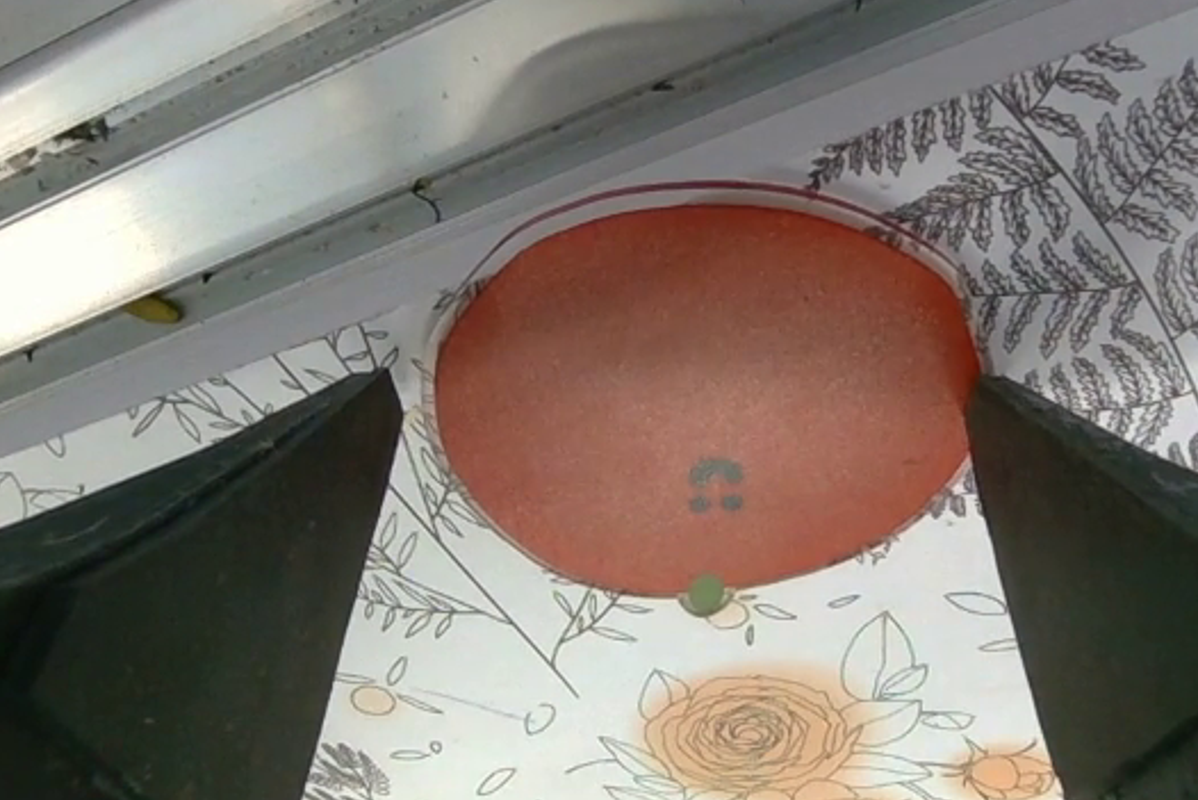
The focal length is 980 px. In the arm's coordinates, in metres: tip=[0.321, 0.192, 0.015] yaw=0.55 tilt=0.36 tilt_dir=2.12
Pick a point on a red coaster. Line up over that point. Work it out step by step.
Red coaster: at (704, 379)
Spot straight below the gripper: (678, 382)
Gap right in the picture ≈ 0.004 m
Gap up in the picture ≈ 0.000 m
Picture right, in the arm's axes = (cos(yaw), sin(yaw)) = (cos(0.55), sin(0.55)) = (0.853, 0.523)
Picture up, in the arm's axes = (-sin(yaw), cos(yaw)) = (-0.523, 0.853)
Move = gap right · picture right + gap up · picture up = 0.004 · (0.853, 0.523) + 0.000 · (-0.523, 0.853) = (0.003, 0.002) m
Goal = tip + move = (0.321, 0.192) + (0.003, 0.002) = (0.324, 0.194) m
Distance to move = √(0.003² + 0.002²) = 0.004 m
Already lined up (within 0.02 m)? 0.004 < 0.02, so yes
